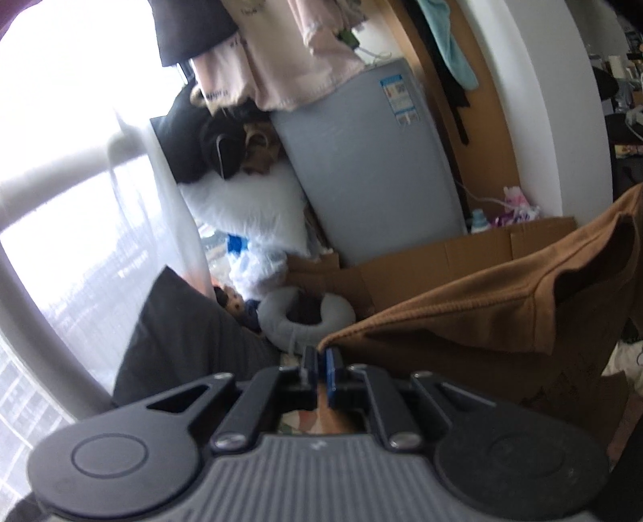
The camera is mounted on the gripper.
Which object has the greater depth, the spot at (272, 172) or the brown knit garment seen at (482, 305)? Tell me briefly. -> The spot at (272, 172).
Please tell me the depth of the spot at (369, 349) as seen from the camera. Tell me briefly. -> Somewhere near 0.150 metres.
I need to know which of the spot at (510, 474) and the spot at (205, 362) is farther from the camera. Answer in a sentence. -> That would be the spot at (205, 362).
